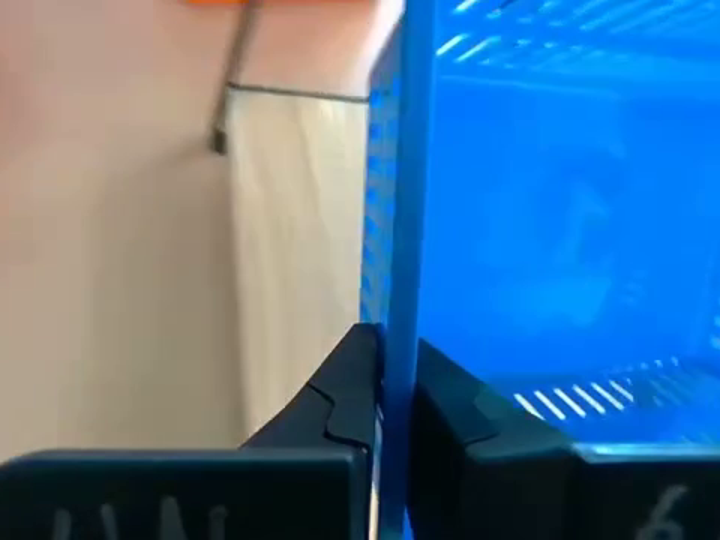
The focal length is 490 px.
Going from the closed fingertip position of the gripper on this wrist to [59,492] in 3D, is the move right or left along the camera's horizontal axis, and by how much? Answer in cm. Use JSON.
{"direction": "left", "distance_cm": 2.8}

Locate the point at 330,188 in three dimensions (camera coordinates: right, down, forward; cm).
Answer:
(-1.3, -3.5, 21.0)

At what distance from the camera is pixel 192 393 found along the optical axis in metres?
0.22

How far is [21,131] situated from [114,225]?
0.191ft

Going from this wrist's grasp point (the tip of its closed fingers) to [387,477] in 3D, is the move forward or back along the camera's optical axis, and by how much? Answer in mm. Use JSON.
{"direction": "back", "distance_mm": 32}

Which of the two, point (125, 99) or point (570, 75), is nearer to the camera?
point (570, 75)

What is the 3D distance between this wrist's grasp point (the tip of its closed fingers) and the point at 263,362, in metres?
0.09

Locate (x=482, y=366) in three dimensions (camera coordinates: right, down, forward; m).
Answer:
(0.046, 0.036, 0.184)

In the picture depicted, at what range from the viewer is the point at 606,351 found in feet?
0.64

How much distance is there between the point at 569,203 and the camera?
17.7cm

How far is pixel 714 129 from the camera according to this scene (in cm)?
18.0

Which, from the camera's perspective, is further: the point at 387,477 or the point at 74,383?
the point at 74,383

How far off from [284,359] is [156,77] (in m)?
0.16

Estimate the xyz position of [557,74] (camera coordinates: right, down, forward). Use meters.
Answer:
(0.066, -0.065, 0.164)

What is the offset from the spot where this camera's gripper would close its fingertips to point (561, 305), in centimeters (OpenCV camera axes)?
(6.9, -0.6, 7.7)

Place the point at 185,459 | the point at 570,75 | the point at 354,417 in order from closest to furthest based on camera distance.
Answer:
the point at 185,459, the point at 354,417, the point at 570,75

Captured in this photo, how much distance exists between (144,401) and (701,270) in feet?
0.77

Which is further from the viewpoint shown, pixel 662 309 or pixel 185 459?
pixel 662 309

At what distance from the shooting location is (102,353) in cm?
20.7

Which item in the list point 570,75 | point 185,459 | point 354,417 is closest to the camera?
point 185,459

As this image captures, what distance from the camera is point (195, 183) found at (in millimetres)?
239

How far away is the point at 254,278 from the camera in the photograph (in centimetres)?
19.1

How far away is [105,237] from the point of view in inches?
8.56

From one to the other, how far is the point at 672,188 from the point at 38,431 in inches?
10.45

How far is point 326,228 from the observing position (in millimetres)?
204

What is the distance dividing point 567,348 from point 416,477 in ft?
0.44
